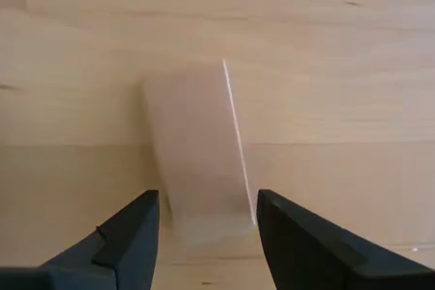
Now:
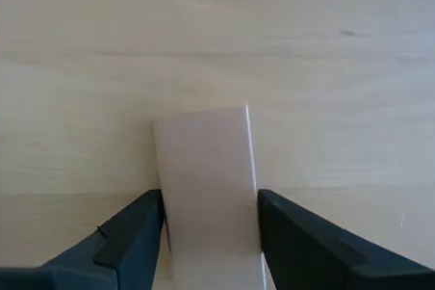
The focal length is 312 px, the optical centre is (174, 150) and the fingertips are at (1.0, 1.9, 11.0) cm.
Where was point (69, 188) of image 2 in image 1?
[79, 140]
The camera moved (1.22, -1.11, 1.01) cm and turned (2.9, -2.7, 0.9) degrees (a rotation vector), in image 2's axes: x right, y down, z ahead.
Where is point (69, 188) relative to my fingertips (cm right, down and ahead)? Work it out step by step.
In image 1: (79, 140)
Lens distortion: small
Corrected for the turn = (79, 140) rotated by (-2.9, 2.7, -0.9) degrees = (95, 157)
Disparity in y = 157 - 188 = -31 px
Pixels from centre = 157 - 150 = 7 px
Depth = (focal length * move down - pixels from centre * move ahead) / disparity = (312 * (-1.11) - 7 * 1.01) / (-31) = (-346.32 - 7.07) / (-31) = -353.39 / (-31) = 11.4 cm
Right of the camera = (x - centre x) * depth / focal length = (69 - 174) * 11.4 / 312 = -3.8 cm
Down from the camera = (y - centre y) * depth / focal length = (188 - 150) * 11.4 / 312 = 1.4 cm
From the fingertips = (right, down, depth) - fingertips = (-3.8, 1.4, 11.4) - (1.0, 1.9, 11.0) = (-4.8, -0.5, 0.4) cm
Between the fingers? maybe
